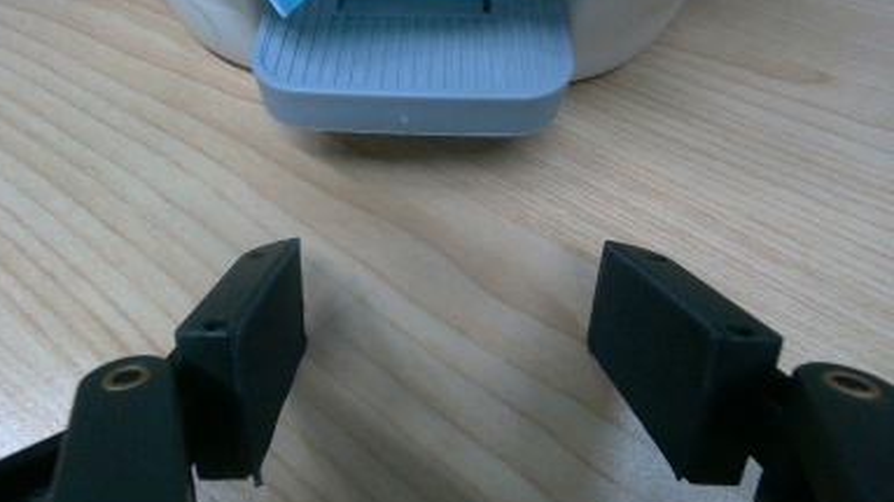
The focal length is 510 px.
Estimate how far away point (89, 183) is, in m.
0.13
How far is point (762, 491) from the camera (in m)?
0.07
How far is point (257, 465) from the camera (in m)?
0.07
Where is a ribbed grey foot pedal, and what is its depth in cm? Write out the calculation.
Position in the image: (383, 61)
Endpoints: (255, 54), (573, 66)
Apparent size = sqrt((573 - 255)^2 + (66 - 54)^2) = 318 px
True size: about 6.7 cm
Depth = focal length * true size / apparent size = 510 * 6.7 / 318 = 10.7 cm
